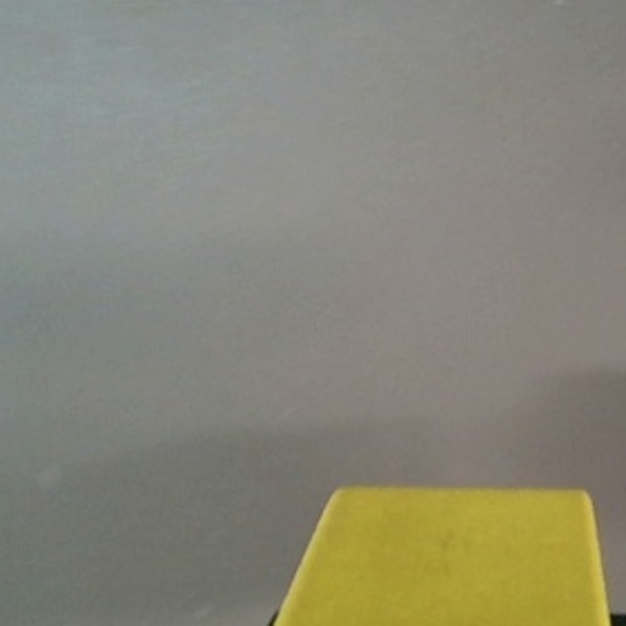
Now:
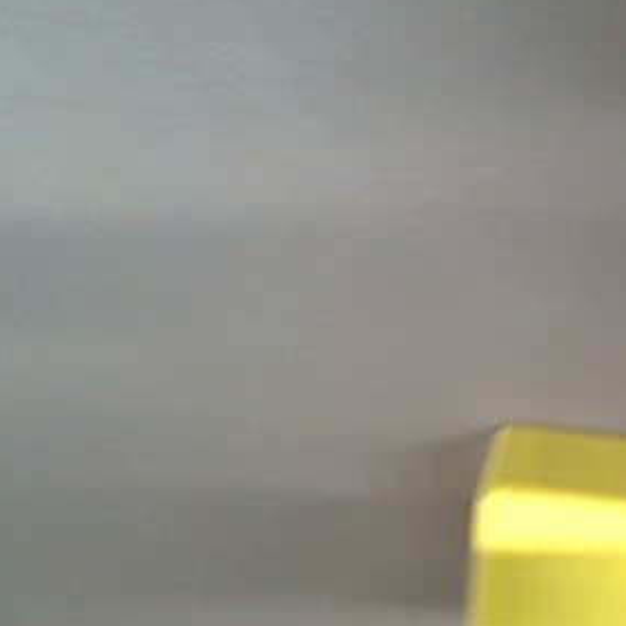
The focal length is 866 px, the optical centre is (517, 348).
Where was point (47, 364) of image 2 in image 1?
[163, 274]
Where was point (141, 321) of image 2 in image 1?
[246, 215]
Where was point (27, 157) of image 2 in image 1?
[111, 73]
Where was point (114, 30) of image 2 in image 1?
out of view
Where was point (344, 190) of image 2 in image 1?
[421, 49]
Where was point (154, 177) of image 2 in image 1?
[237, 69]
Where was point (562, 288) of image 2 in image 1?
out of view
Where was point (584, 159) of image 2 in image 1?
out of view
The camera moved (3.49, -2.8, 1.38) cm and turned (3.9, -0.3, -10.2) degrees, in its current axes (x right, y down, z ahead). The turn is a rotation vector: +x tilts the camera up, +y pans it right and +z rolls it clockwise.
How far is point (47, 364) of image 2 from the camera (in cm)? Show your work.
Same point in image 1: (163, 274)
Lens distortion: small
With the camera's turn undone = (163, 274) rotated by (-3.9, 0.3, 10.2) degrees = (184, 272)
Shift in x = 184 − 47 = 137 px
Pixels from centre = 184 − 517 = -333 px
Depth = (focal length × move right − pixels from centre × move ahead) ÷ shift = (866 × 3.49 − (-333) × 1.38) ÷ 137 = (3022.34 − (-459.54)) ÷ 137 = 3481.88 ÷ 137 = 25.4 cm
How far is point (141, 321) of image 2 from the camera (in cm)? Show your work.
Same point in image 1: (246, 215)
Lens distortion: small
With the camera's turn undone = (246, 215) rotated by (-3.9, 0.3, 10.2) degrees = (276, 230)
Shift in x = 276 − 141 = 135 px
Pixels from centre = 276 − 517 = -241 px
Depth = (focal length × move right − pixels from centre × move ahead) ÷ shift = (866 × 3.49 − (-241) × 1.38) ÷ 135 = (3022.34 − (-332.58)) ÷ 135 = 3354.92 ÷ 135 = 24.9 cm
